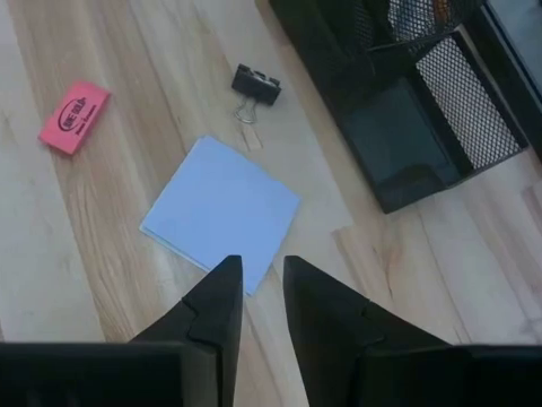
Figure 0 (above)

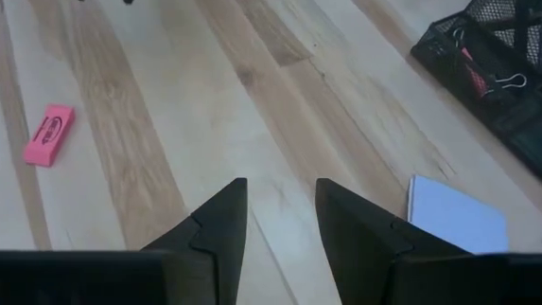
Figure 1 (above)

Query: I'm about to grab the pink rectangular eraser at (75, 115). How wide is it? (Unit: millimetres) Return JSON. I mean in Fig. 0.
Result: {"answer_mm": 20}
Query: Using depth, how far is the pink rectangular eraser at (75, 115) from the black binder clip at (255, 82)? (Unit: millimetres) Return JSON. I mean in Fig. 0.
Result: {"answer_mm": 119}
